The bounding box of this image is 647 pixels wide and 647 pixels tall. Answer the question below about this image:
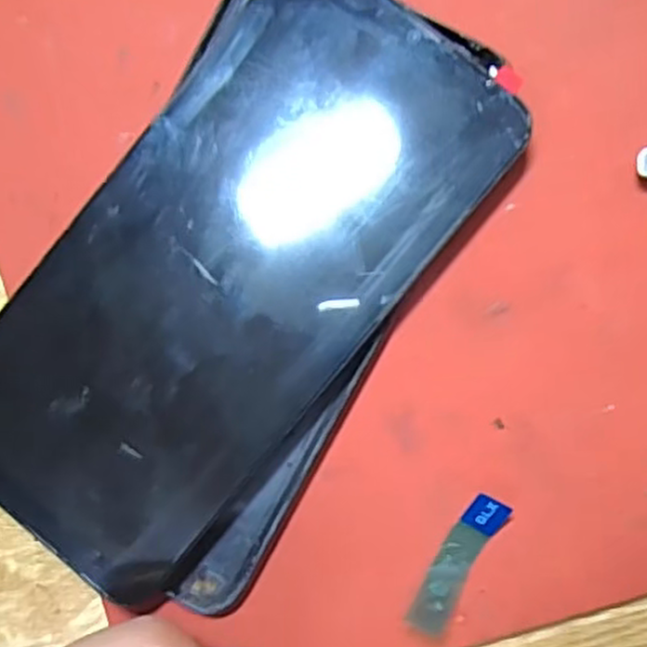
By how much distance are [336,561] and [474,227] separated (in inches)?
3.61

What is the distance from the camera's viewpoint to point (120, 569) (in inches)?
6.81

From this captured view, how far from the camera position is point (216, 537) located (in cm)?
18.7

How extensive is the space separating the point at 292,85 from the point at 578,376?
9.9cm

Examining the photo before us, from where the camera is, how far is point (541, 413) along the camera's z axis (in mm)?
183

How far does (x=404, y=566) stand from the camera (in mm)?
183

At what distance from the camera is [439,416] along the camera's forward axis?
18.5 centimetres

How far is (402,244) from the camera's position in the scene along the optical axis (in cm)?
17.4

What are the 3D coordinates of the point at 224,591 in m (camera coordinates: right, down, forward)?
(-0.025, 0.068, 0.183)

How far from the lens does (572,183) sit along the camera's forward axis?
0.185m

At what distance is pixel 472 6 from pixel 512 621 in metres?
0.154

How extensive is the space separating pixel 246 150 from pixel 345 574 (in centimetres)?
10.8

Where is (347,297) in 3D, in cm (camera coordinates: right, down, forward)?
(0.6, -0.6, 17.4)

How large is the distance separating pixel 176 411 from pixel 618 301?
11.2 centimetres

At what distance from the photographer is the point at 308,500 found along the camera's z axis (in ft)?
0.608

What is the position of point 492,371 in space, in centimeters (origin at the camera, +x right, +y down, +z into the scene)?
(4.2, 1.2, 18.5)

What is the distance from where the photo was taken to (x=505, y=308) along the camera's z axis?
18.5 centimetres

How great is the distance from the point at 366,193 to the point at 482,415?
6.2 centimetres
